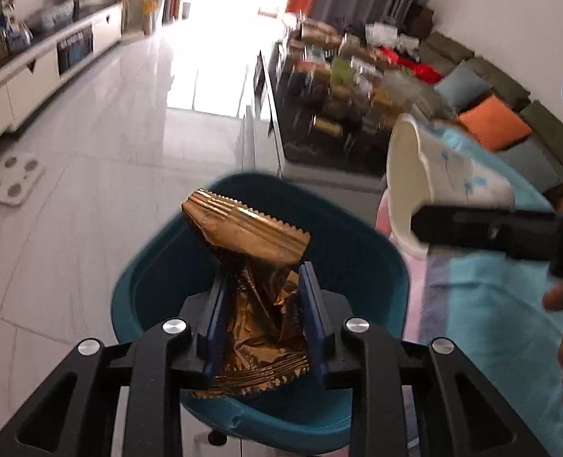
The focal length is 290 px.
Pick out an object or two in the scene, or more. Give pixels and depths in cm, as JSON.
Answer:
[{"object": "turquoise blanket", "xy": [496, 318], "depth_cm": 16.3}, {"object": "crumpled gold foil wrapper", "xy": [247, 233], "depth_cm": 11.8}, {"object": "teal bin", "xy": [369, 266], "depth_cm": 27.4}]

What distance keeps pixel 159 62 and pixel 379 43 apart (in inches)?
80.88

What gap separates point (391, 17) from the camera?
2654 millimetres

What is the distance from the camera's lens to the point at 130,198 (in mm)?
994

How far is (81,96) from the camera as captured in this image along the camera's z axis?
131.2 cm

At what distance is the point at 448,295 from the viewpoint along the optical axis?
0.640 feet

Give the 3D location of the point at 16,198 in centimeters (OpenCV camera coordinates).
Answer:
(-105.7, -8.6, 78.5)

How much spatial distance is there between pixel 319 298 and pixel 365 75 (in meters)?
1.173

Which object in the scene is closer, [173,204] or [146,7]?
[173,204]

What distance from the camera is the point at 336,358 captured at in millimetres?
74

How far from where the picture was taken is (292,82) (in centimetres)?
102.0

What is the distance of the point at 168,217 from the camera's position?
1.001 m

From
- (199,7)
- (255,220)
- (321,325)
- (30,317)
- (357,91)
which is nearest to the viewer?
(321,325)

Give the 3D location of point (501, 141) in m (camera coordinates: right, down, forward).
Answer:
(1.445, -0.509, 1.403)

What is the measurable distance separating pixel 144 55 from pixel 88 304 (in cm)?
207.5

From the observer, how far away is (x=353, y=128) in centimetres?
95.5

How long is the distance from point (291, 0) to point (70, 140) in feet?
9.597

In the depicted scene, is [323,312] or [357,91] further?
[357,91]
